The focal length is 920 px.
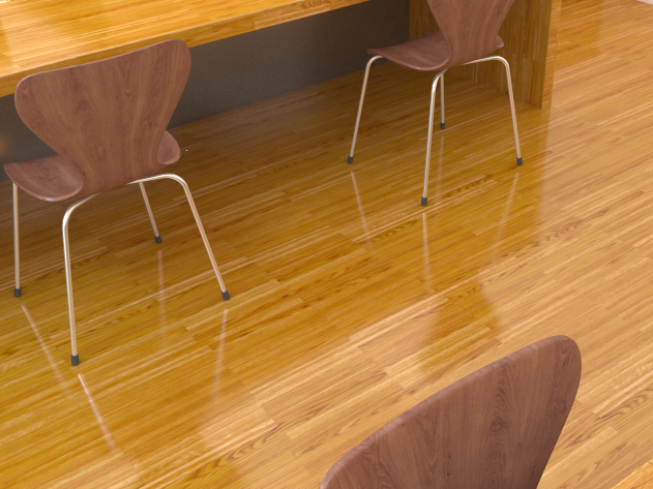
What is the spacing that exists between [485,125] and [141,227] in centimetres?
126

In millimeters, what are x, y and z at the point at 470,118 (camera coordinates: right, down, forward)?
(509, -446, 3242)

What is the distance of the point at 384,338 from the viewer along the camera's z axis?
86.1 inches

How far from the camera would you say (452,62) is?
2.61m

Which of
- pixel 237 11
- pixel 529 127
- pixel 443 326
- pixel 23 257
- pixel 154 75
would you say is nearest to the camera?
pixel 154 75

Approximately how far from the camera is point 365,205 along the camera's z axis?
274 centimetres

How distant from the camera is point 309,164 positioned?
2.98m

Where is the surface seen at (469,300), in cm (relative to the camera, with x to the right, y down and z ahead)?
(36, 14, 231)

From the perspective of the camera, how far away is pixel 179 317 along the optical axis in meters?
2.29

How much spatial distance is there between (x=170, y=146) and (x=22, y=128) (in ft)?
3.03

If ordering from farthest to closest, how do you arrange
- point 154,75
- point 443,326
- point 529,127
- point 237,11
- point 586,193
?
point 529,127 → point 586,193 → point 237,11 → point 443,326 → point 154,75

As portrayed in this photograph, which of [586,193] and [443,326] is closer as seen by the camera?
[443,326]

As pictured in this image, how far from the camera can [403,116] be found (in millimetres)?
3275

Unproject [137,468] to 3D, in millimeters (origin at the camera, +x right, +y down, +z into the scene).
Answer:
(-382, 454, 1856)

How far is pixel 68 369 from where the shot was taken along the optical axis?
213cm

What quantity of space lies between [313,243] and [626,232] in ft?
2.89

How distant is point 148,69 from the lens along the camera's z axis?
1.95 m

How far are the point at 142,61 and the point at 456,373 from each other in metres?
0.96

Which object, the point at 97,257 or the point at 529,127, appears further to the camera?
the point at 529,127

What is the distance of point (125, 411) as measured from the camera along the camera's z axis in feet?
6.57

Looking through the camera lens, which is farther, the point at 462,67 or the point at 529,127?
the point at 462,67

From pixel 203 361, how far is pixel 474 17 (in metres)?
1.21

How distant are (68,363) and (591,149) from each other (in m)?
1.80
